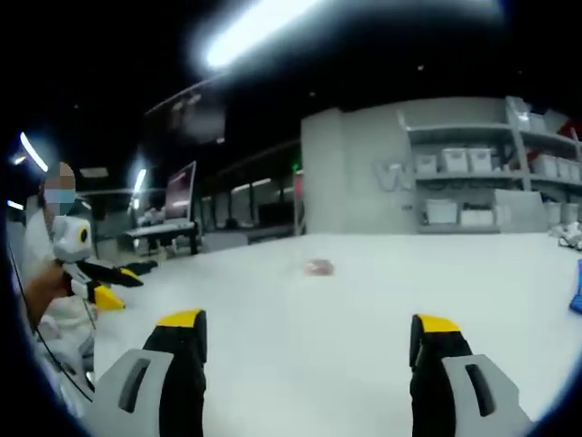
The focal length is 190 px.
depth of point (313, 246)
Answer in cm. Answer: 86.7
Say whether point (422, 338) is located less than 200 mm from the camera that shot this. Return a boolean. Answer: true
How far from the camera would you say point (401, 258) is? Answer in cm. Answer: 50.9
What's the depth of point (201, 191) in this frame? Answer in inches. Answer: 184.7
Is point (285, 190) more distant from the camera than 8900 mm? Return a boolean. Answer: false
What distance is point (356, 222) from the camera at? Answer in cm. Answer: 311.0
